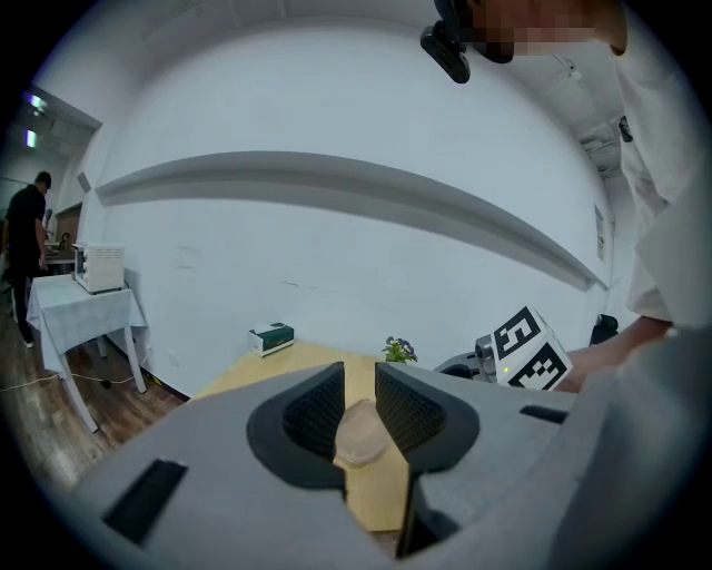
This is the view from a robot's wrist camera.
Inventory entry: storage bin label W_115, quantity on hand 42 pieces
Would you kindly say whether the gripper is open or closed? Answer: The gripper is open, with a gap between its two dark jaws.
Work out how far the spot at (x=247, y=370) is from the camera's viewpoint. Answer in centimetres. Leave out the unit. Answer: 41.8
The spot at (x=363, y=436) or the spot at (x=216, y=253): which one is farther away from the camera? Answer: spot at (x=216, y=253)
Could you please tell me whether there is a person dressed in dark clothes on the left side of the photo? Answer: Yes, there is.
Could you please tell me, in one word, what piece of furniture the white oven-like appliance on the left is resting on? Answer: Table
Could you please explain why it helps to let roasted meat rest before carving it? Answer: Resting lets the juices settle back into the meat, so less of them run out when it is carved.
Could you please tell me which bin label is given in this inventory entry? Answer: W_115
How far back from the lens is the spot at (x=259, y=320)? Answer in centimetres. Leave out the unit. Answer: 67.8
